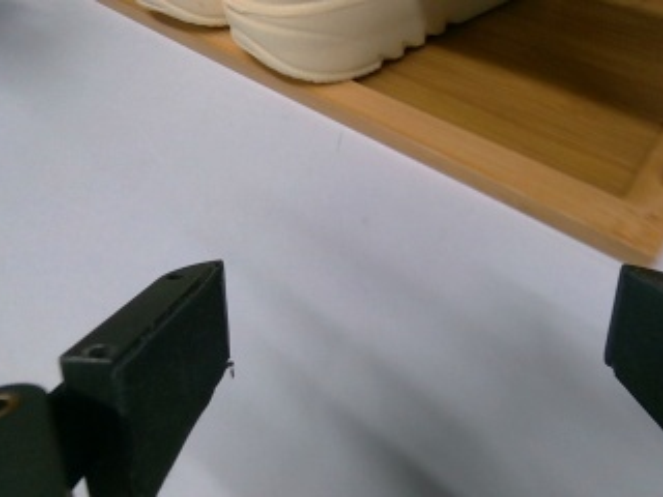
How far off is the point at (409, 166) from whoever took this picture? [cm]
Roughly 19.9 centimeters.

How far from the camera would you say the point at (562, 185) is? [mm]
The point at (562, 185) sits about 170 millimeters away.

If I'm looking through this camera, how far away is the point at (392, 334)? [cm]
Roughly 15.6 centimeters.

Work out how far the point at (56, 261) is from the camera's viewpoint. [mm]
Looks like 193 millimeters.

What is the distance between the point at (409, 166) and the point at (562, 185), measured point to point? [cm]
Somewhere around 6.4 centimeters.

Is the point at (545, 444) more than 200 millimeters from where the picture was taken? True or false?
false

